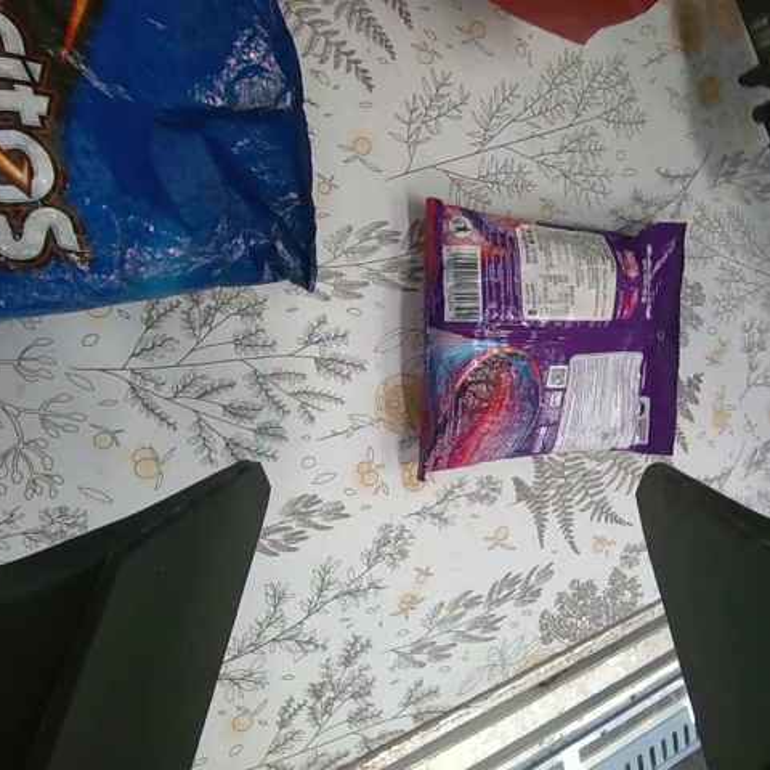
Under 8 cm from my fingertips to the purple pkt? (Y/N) N
